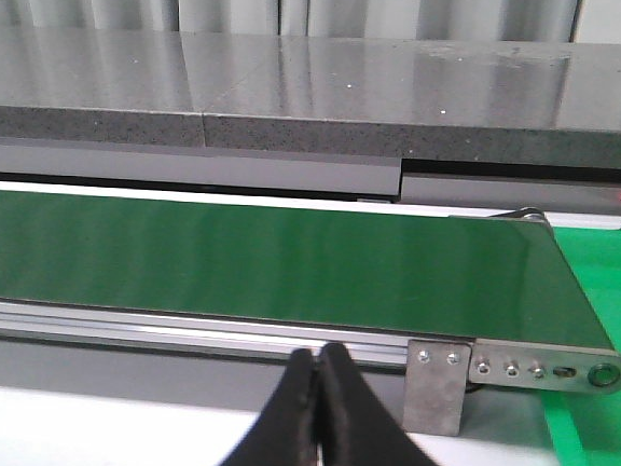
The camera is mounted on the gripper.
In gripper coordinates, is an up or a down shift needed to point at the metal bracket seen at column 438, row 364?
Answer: Down
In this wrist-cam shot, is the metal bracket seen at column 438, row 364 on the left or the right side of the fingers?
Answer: Right
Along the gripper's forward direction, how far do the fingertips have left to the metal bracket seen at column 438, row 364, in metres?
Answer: About 0.158 metres
